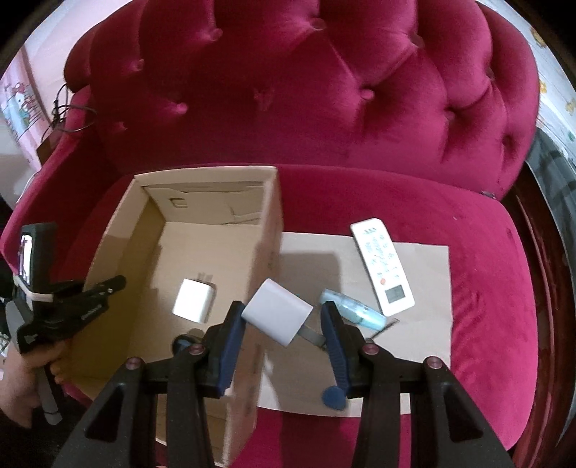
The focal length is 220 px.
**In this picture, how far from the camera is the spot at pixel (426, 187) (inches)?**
Approximately 14.0 inches.

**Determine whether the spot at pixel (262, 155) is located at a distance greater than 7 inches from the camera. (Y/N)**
Y.

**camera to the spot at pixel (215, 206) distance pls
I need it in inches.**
Approximately 11.9 inches.

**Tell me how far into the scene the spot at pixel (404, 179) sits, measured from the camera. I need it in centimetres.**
Approximately 36.9 centimetres.

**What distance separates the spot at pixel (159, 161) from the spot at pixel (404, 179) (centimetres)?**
Approximately 54.5 centimetres.

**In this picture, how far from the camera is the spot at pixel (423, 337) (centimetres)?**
Approximately 23.4 centimetres.

